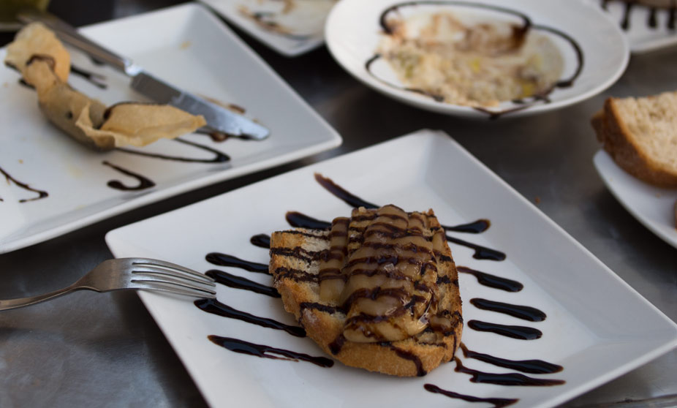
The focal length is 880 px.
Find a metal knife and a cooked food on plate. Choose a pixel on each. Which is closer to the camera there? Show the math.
Metal knife: pixel (154, 82), depth: about 58.1 cm
Cooked food on plate: pixel (82, 107), depth: about 52.6 cm
Comparison: 52.6 < 58.1
Closer: cooked food on plate
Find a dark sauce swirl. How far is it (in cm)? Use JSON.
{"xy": [267, 351], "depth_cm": 41.6}
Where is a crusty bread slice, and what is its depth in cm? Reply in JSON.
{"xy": [340, 319], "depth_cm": 41.2}
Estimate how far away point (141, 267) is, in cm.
42.6
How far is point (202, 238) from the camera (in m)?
0.467
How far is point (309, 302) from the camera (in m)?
0.420
